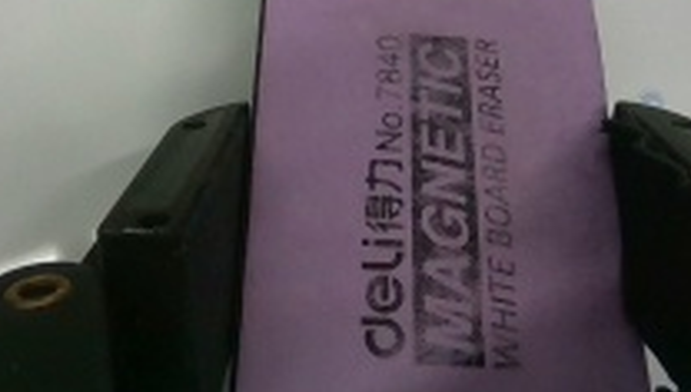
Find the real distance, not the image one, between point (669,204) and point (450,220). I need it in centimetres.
2.4
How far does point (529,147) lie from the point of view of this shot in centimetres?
9.0
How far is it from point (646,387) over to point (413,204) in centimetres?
3.3
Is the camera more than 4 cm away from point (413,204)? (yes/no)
Yes
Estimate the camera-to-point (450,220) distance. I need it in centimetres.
8.5
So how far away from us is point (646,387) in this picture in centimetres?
8.1
